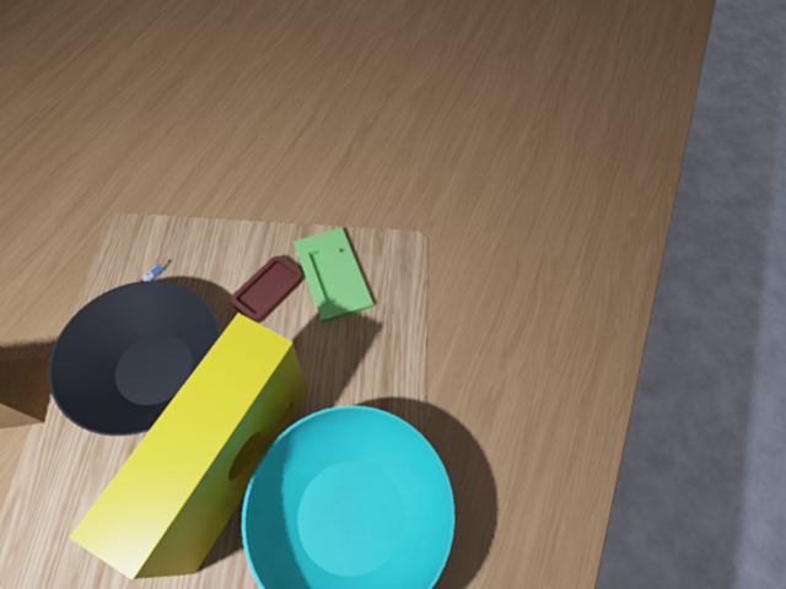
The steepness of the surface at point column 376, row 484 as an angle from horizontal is 0 degrees.
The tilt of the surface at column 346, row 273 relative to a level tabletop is 0 degrees.
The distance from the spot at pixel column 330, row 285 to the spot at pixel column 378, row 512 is 26.8 centimeters.
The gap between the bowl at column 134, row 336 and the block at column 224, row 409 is 2.2 centimeters.
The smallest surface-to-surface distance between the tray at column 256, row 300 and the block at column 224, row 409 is 5.8 centimeters.
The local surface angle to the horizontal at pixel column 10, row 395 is 90 degrees.
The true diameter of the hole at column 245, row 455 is 4.9 centimeters.
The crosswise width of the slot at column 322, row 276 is 1.4 centimeters.
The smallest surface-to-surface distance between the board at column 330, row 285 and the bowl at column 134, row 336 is 11.6 centimeters.
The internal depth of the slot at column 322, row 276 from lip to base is 0.9 centimeters.
